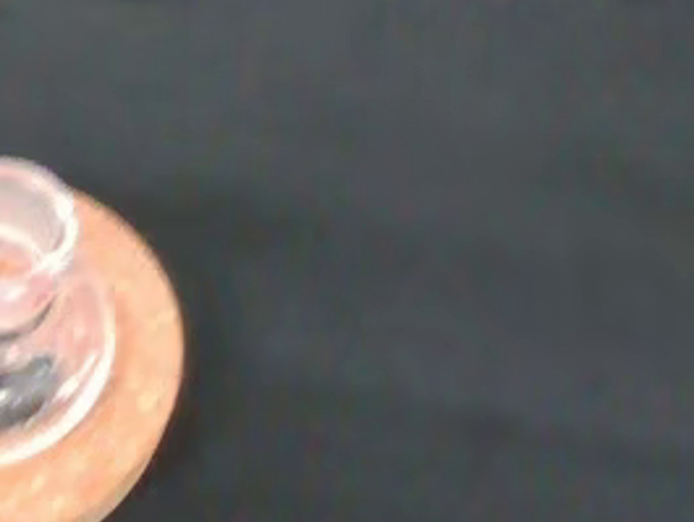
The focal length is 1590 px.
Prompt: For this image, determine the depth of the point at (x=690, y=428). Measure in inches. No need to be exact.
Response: 16 in

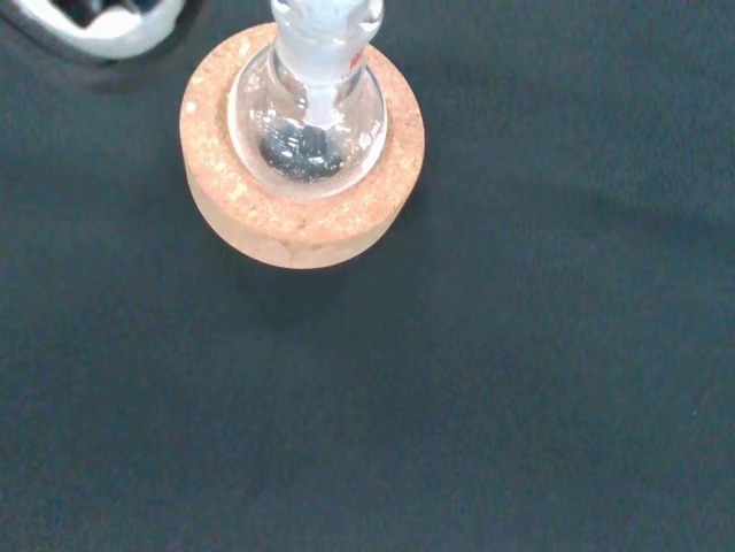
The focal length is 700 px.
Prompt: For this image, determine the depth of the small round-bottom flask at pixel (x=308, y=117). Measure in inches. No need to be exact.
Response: 8 in

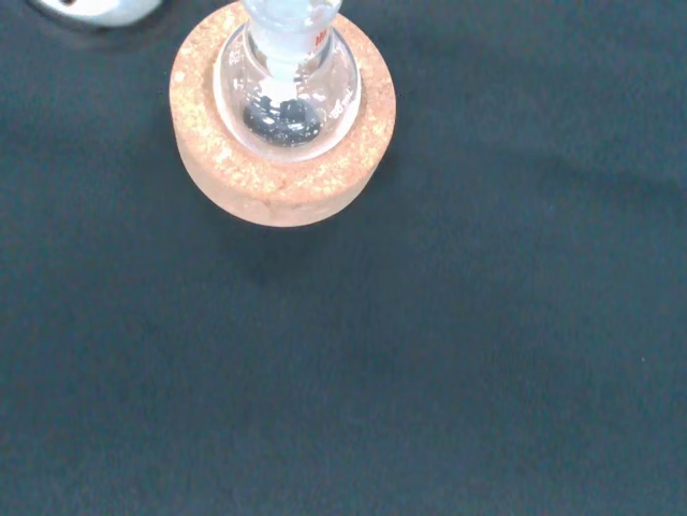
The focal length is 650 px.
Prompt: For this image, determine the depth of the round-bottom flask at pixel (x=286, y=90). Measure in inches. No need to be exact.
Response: 8 in

